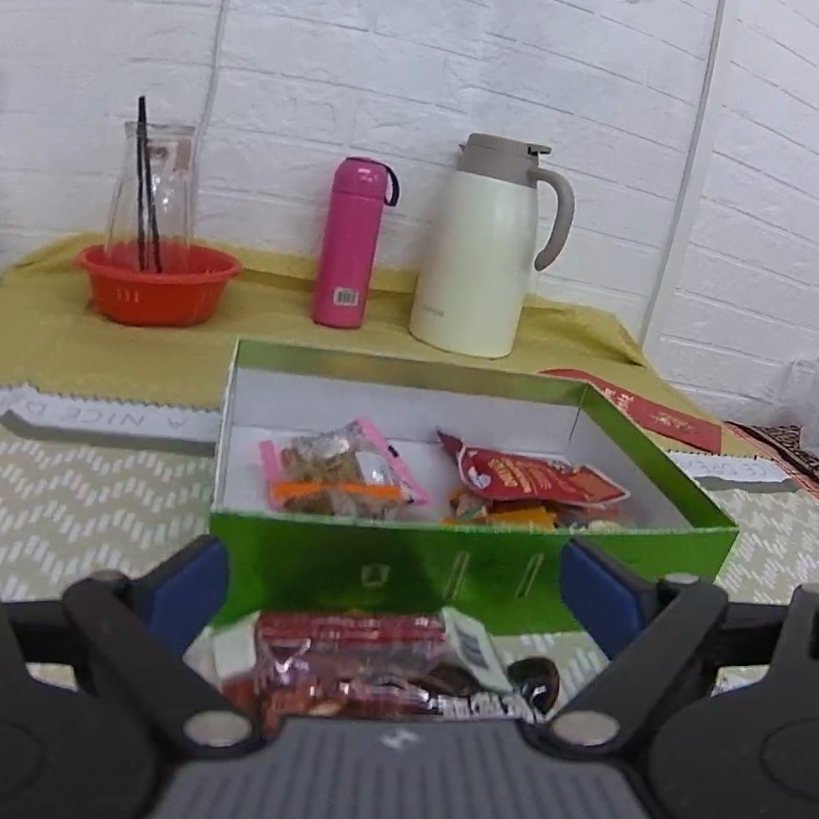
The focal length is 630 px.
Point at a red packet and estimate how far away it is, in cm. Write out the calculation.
Position in the image: (504, 478)
Opposite edges: (456, 463), (617, 502)
Apparent span = sqrt((617 - 456)^2 + (502 - 463)^2) = 166 px
Actual span: about 11.1 cm
Depth = focal length * actual span / apparent span = 630 * 11.1 / 166 = 42.1 cm
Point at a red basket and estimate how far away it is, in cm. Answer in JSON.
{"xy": [140, 298], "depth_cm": 58.6}
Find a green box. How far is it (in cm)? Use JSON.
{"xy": [289, 561], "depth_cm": 25.9}
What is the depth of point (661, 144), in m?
0.808
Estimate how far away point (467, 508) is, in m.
0.377
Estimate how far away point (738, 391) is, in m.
1.013
